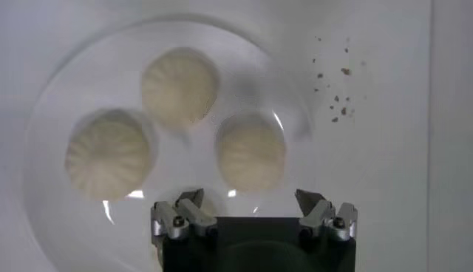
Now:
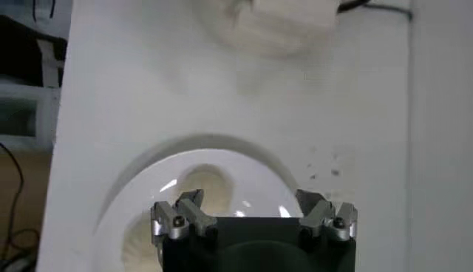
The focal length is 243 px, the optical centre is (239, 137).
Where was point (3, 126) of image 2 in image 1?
out of view
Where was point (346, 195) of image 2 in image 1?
[359, 100]
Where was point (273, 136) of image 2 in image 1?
[267, 21]
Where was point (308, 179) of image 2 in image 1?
[315, 79]
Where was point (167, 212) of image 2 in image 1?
on the gripper
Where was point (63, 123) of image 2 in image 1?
out of view
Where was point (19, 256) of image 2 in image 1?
out of view
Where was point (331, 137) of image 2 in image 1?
[340, 27]
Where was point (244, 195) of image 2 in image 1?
[231, 94]
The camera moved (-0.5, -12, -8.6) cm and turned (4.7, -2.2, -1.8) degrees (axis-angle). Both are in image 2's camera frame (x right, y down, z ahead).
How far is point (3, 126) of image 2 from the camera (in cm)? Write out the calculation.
Match in image 1: out of view, so can't triangulate
Estimated depth ≈ 77.6 cm
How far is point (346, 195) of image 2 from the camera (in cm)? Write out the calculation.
Match in image 1: (359, 100)
Lens distortion: small
Without the rotation = (359, 100) rotated by (-4.7, 2.2, 1.8) degrees = (371, 124)
Shift in y = 124 − 195 = -71 px
Pixels from centre = 124 − 137 = -13 px
Depth = (focal length × move down − pixels from centre × move ahead) / shift = (243 × (-12) − (-13) × (-8.6)) / (-71) = (-2916 − 111.8) / (-71) = -3027.8 / (-71) = 42.6 cm
